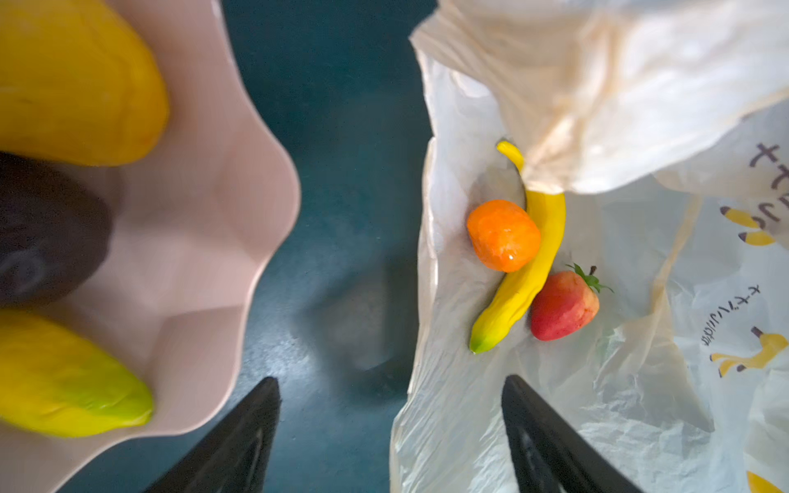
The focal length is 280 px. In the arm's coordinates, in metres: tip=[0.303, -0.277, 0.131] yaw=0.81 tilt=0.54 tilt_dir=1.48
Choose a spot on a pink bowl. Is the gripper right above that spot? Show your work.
Pink bowl: at (238, 179)
Going straight down, the gripper lands at: (318, 292)
Offset right in the image ≈ -0.043 m
Offset up in the image ≈ 0.073 m
Image right, in the arm's axes = (cos(yaw), sin(yaw)) = (cos(0.81), sin(0.81)) = (0.689, 0.724)
Image up, in the arm's axes = (-sin(yaw), cos(yaw)) = (-0.724, 0.689)
Move = offset right × image right + offset up × image up = -0.043 × (0.689, 0.724) + 0.073 × (-0.724, 0.689) = (-0.082, 0.019) m
Target = tip + move = (0.303, -0.277) + (-0.082, 0.019) = (0.221, -0.258) m
Length of the move = √((-0.082)² + 0.019²) = 0.084 m
Lined up (within 0.02 m)? 0.084 ≥ 0.02, so no
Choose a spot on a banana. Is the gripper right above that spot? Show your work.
Banana: at (64, 380)
Going straight down, the gripper lands at: (318, 292)
Offset right in the image ≈ -0.111 m
Offset up in the image ≈ -0.004 m
Image right, in the arm's axes = (cos(yaw), sin(yaw)) = (cos(0.81), sin(0.81)) = (0.689, 0.724)
Image up, in the arm's axes = (-sin(yaw), cos(yaw)) = (-0.724, 0.689)
Move = offset right × image right + offset up × image up = -0.111 × (0.689, 0.724) + (-0.004) × (-0.724, 0.689) = (-0.074, -0.083) m
Target = tip + move = (0.303, -0.277) + (-0.074, -0.083) = (0.229, -0.360) m
Length of the move = √((-0.074)² + (-0.083)²) = 0.111 m
Lined up (within 0.02 m)? 0.111 ≥ 0.02, so no
